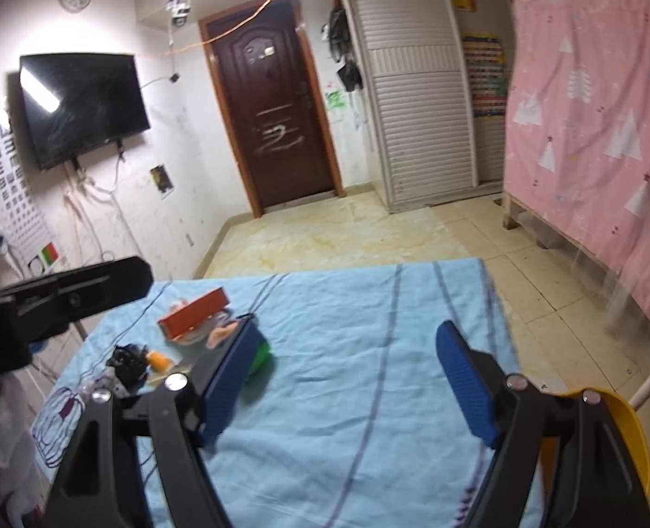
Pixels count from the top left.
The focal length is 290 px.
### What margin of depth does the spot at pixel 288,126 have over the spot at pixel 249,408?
Just about 218.5 cm.

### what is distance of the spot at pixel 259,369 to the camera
Somewhere near 25.5 cm.

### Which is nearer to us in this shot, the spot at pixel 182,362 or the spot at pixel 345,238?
The nearer one is the spot at pixel 182,362.

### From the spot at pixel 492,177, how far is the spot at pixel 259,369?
approx 243.3 cm

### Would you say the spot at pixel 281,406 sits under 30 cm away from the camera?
yes

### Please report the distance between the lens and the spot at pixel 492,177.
202.4 cm or so.

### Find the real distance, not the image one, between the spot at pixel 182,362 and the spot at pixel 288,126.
Around 253.1 cm.

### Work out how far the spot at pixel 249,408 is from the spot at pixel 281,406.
Best guess: 2.9 cm.

